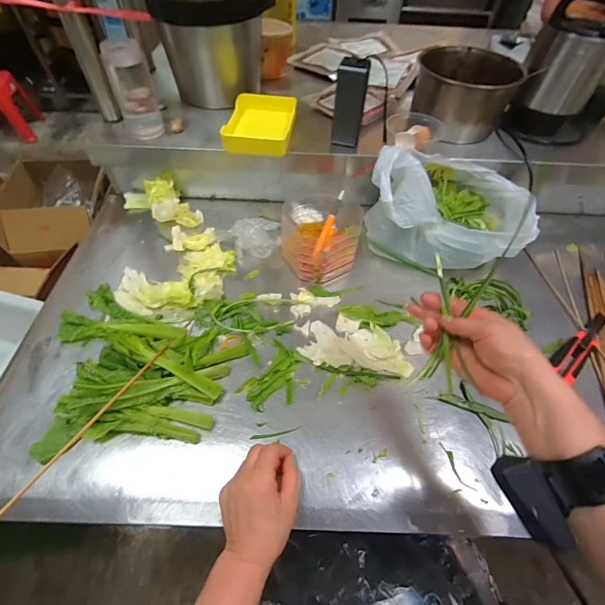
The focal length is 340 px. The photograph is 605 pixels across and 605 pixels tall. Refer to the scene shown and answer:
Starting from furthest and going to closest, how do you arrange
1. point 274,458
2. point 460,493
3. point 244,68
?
1. point 244,68
2. point 460,493
3. point 274,458

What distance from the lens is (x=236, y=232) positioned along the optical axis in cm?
62.9

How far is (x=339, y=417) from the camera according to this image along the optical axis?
47.1 cm

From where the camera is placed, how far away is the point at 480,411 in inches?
18.96

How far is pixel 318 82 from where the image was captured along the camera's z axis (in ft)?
2.769

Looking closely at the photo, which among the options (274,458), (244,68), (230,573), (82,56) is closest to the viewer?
(230,573)

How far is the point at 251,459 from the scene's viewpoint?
15.24 inches

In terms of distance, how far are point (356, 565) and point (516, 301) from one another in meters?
0.490

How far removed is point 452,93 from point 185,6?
0.524 meters

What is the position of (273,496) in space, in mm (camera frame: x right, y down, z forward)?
(-30, 204, 358)

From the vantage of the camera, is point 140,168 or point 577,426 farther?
point 140,168

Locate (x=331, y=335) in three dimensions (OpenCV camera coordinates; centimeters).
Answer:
(4.8, 5.3, 55.1)

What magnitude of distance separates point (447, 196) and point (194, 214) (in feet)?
1.677

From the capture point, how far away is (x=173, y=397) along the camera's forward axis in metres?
0.469

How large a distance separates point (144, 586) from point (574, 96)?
1.493m

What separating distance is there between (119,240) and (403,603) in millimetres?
706

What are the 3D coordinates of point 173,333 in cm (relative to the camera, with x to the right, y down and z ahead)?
(-19.6, 4.7, 51.8)

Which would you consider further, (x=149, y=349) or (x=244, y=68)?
(x=244, y=68)

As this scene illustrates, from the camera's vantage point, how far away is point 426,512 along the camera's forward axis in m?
0.410

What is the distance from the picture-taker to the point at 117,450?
442 mm

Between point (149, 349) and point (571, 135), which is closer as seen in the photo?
point (149, 349)

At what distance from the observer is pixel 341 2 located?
5.802 ft

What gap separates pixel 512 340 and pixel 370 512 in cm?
26.1
